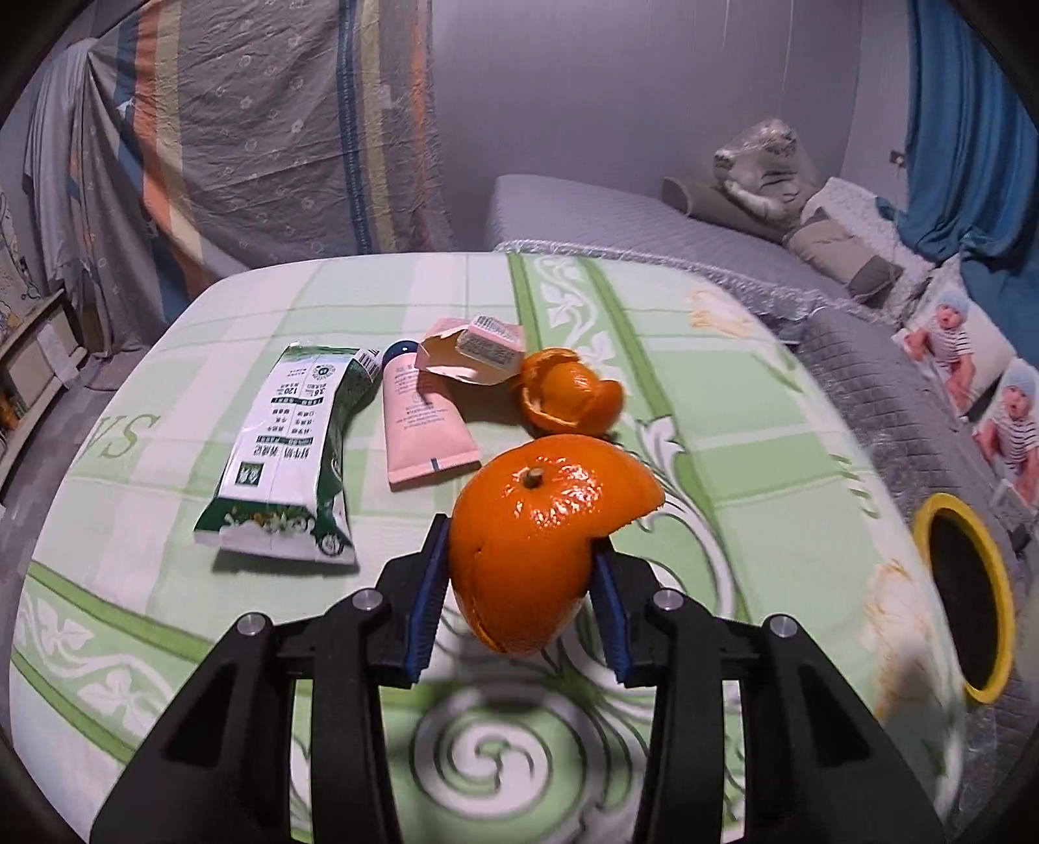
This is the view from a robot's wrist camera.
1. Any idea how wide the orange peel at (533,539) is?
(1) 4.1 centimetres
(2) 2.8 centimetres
1
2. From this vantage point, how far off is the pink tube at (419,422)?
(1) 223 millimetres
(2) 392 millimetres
1
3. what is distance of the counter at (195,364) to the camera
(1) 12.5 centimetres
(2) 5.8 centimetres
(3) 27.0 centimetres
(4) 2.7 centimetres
3
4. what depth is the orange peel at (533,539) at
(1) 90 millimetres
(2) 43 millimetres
1
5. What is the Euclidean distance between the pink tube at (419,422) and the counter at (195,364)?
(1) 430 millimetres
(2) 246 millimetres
2
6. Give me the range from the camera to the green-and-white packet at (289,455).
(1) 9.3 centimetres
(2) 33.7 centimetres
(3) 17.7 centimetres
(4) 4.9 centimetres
3
